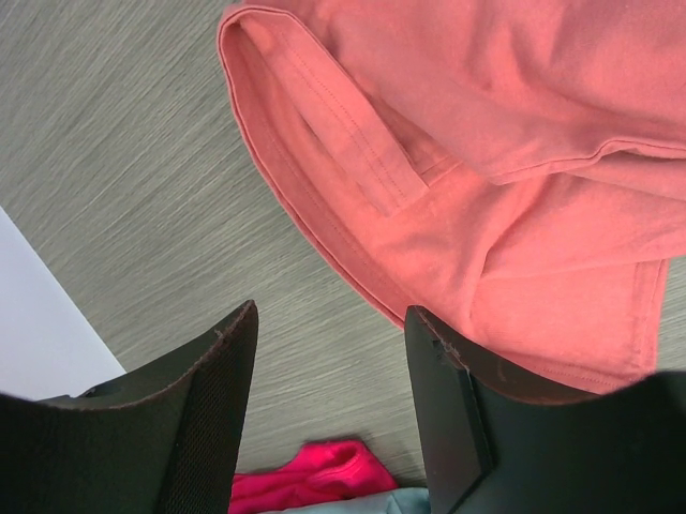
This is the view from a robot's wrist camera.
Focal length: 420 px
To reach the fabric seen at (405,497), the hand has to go right.
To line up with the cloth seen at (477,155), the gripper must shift right.
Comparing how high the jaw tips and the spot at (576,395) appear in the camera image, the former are higher.
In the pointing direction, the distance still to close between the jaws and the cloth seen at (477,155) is 9.0 cm.
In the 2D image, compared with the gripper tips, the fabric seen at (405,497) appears lower.
